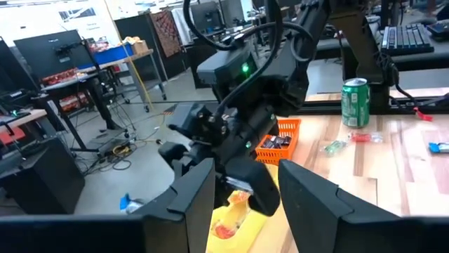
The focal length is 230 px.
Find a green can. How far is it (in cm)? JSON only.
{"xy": [356, 88], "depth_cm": 55.9}
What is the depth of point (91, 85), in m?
3.05
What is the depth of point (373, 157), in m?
0.49
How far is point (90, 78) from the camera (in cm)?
293.4
